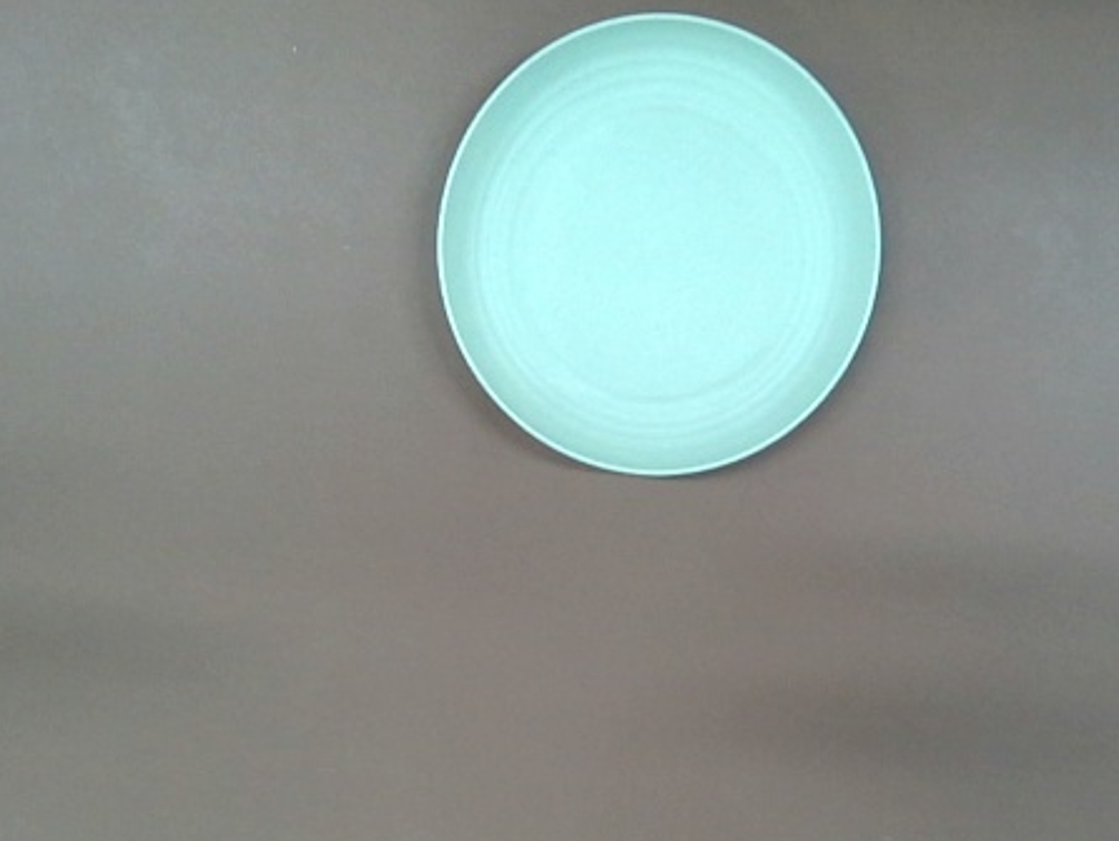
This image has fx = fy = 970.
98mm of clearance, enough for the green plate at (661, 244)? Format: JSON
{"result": false}
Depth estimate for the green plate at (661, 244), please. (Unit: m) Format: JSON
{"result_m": 0.510}
